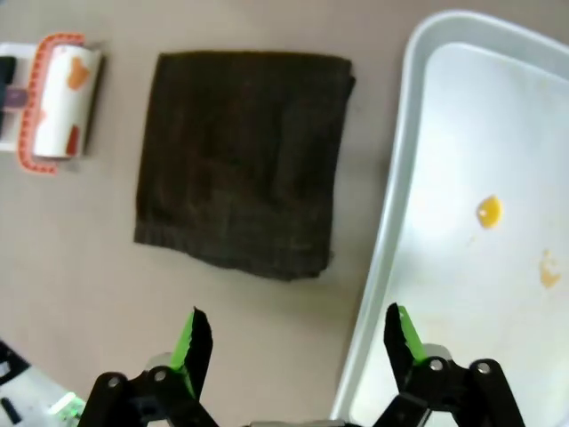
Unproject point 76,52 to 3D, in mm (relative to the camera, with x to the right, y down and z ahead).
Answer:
(-193, -156, 229)

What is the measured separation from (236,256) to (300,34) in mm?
179

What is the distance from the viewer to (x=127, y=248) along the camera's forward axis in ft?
0.924

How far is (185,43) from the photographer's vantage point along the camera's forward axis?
0.820ft

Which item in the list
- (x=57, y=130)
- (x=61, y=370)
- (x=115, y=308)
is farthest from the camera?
(x=61, y=370)

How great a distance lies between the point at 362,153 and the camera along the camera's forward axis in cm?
22.3

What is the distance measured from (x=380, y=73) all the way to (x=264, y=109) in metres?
0.089

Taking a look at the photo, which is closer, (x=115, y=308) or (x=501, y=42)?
(x=501, y=42)

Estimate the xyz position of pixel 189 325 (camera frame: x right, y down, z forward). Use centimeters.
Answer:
(-4.0, 4.5, 12.9)

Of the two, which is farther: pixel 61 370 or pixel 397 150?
pixel 61 370

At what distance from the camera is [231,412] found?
0.274 meters

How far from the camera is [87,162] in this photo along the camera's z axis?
28.7 centimetres

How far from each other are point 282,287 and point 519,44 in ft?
0.863

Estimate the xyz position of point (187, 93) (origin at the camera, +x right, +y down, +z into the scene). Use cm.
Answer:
(-7.9, -10.2, 24.1)

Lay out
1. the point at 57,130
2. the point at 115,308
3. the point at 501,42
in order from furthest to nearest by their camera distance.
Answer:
the point at 115,308 > the point at 57,130 > the point at 501,42

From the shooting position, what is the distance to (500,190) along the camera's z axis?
0.198 metres

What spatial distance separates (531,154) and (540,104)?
0.042 metres

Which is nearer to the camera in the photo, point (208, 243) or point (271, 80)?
point (271, 80)

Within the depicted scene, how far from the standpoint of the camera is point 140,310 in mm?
286

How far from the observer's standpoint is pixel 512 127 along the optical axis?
19.0cm

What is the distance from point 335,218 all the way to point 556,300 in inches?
7.91

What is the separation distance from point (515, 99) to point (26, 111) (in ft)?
1.376

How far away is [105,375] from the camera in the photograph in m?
0.092
